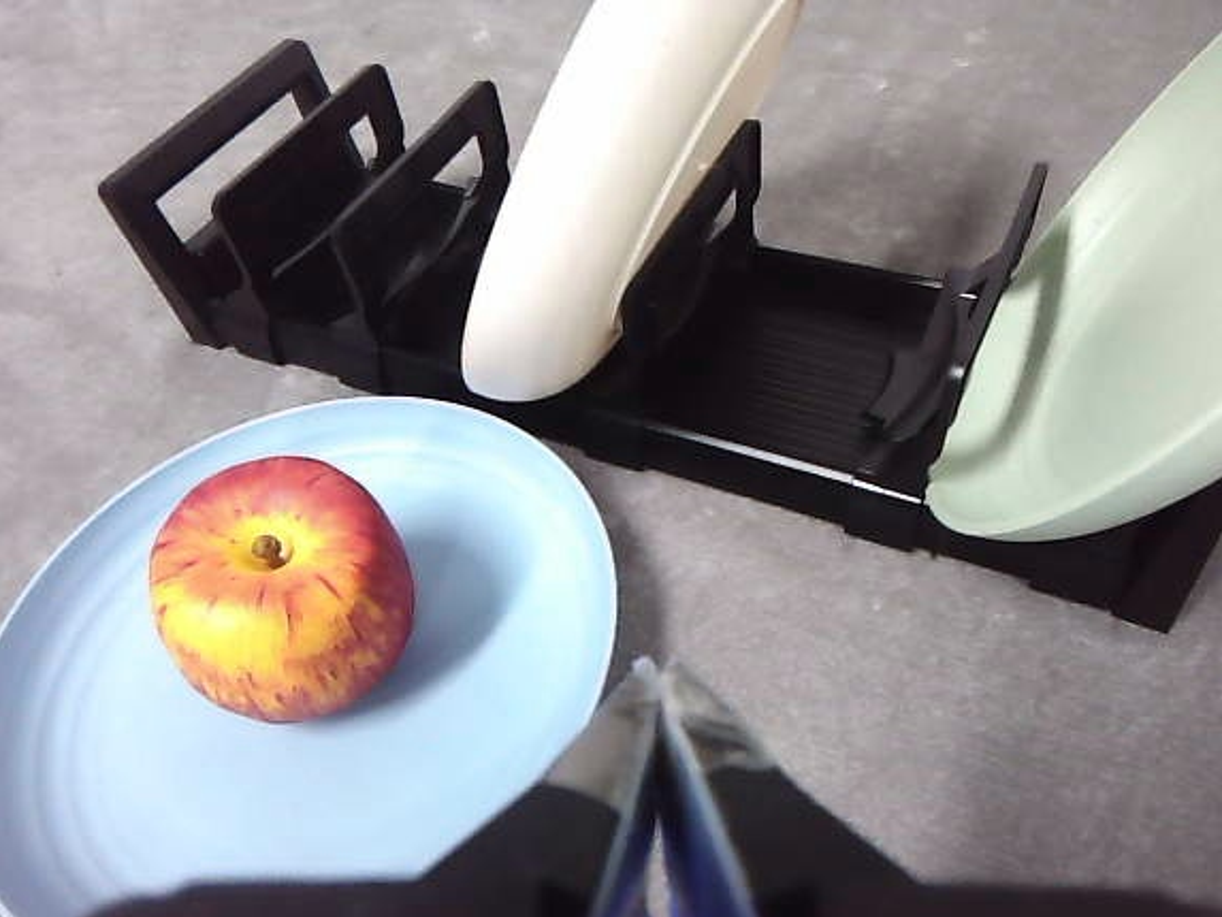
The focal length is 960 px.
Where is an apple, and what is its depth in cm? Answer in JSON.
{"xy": [282, 574], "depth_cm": 26.4}
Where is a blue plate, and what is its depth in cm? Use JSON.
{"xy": [116, 787], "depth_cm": 28.7}
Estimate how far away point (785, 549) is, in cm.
32.1
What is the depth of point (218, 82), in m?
0.568
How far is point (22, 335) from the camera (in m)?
0.437
